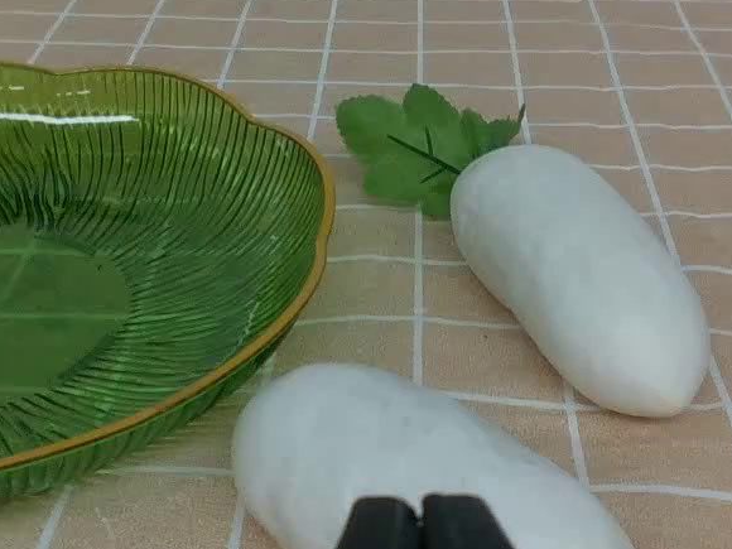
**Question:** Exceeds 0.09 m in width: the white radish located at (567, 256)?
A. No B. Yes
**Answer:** A.

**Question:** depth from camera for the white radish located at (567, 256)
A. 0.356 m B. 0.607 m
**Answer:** A.

